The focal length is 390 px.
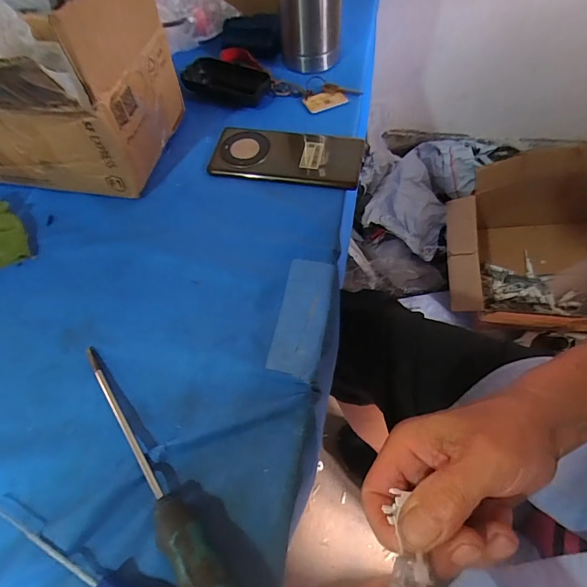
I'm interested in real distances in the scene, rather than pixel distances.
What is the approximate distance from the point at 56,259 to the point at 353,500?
2.408 ft

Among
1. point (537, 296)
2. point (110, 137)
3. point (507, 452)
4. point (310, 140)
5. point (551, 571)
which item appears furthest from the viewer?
point (537, 296)

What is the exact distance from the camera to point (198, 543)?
9.52 inches

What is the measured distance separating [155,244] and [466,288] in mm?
672

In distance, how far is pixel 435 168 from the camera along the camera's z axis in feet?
3.054

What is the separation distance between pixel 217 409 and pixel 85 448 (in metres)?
0.105

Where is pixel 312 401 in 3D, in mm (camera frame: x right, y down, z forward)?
(15, 85, 307)

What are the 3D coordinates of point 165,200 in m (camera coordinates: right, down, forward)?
(-0.135, -0.098, 0.415)

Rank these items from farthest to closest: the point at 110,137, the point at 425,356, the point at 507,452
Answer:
the point at 425,356, the point at 110,137, the point at 507,452

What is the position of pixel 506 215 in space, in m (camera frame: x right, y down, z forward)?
(0.513, -0.189, 0.942)

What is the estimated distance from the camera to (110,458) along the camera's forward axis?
0.968ft

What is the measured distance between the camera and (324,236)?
382 millimetres

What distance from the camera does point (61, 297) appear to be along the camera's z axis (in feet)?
1.201

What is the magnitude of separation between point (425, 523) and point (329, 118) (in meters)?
0.438

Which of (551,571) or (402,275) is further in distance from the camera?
(402,275)

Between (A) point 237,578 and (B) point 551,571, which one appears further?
(B) point 551,571

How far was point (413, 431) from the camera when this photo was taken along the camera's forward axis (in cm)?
24.6

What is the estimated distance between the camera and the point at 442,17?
0.705 meters

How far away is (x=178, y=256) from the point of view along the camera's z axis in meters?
0.376

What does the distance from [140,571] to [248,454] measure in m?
0.097

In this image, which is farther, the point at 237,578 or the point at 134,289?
the point at 134,289

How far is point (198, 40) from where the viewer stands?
1.695 ft

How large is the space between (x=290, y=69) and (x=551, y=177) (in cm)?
63.6
